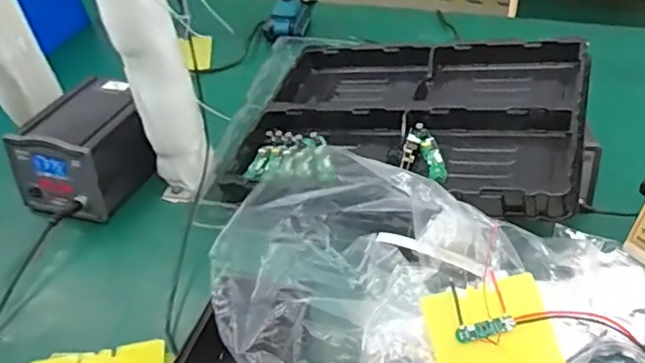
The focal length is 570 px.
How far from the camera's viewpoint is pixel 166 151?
32.63 inches

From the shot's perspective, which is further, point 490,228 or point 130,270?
point 130,270

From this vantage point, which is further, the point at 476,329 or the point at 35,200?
the point at 35,200

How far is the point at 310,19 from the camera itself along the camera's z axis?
120.4 cm

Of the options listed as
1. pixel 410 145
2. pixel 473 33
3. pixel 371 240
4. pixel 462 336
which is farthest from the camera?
pixel 473 33

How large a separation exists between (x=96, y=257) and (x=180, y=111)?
0.217m

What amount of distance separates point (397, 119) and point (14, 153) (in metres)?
0.488

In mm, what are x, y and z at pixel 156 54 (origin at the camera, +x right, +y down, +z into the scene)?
(-189, -147, 744)

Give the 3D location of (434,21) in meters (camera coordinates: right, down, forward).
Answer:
(0.225, -0.311, 1.144)

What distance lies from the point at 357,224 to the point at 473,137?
200 millimetres

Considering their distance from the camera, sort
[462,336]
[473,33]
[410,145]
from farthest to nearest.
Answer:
[473,33] → [410,145] → [462,336]

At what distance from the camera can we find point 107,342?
2.221 feet

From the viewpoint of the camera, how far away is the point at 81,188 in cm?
78.8

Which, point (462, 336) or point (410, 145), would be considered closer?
point (462, 336)

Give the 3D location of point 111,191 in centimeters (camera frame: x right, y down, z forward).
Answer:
(-26.4, 1.7, 79.8)

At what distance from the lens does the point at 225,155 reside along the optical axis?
2.792 feet

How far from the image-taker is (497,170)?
716 millimetres

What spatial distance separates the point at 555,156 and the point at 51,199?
25.52 inches

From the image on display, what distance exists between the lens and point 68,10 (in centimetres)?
123.3

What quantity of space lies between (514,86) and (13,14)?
64.4cm

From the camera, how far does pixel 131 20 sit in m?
0.712

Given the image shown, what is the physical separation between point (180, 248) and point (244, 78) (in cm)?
42.9

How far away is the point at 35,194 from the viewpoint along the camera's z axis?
81.4cm
